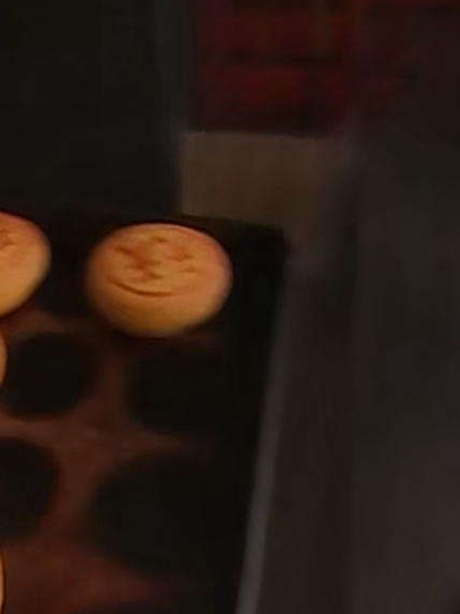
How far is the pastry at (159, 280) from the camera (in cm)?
58.2
